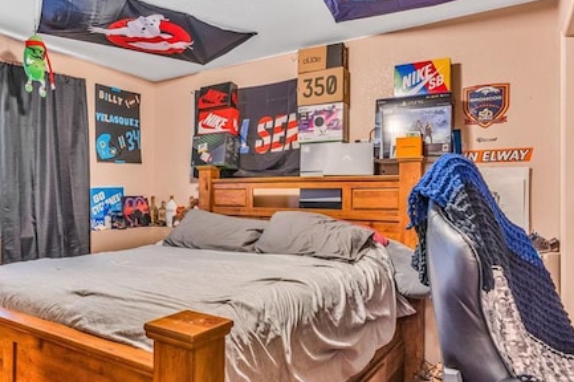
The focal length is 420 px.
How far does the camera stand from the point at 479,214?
1.30 meters

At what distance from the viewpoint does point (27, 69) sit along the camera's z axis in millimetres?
2644

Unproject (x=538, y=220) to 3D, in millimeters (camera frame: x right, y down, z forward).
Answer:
(1483, 183, 2726)

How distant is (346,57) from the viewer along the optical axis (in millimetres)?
3271

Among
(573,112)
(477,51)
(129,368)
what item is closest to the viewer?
(129,368)

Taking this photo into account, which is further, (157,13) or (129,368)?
(157,13)

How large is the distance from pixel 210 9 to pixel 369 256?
1792 millimetres

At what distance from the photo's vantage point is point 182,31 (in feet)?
9.29

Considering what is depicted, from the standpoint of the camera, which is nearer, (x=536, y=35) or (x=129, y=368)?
(x=129, y=368)

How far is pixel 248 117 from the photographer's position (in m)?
3.66

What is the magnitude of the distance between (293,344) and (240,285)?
0.34 m

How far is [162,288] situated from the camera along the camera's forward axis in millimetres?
1656

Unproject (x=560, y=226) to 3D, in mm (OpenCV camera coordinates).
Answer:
(1486, 198, 2533)

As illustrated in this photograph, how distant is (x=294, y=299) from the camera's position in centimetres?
162

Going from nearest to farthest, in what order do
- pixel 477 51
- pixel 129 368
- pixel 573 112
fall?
pixel 129 368 < pixel 573 112 < pixel 477 51

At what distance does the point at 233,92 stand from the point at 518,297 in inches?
113

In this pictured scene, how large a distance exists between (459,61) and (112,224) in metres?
2.99

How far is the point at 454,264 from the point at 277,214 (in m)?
1.87

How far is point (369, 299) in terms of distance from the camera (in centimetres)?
216

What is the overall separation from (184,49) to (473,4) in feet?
6.39

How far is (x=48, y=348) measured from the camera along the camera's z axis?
1.23 m

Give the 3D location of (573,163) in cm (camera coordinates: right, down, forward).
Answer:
(147, -14, 241)

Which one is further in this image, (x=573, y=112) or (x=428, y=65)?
(x=428, y=65)
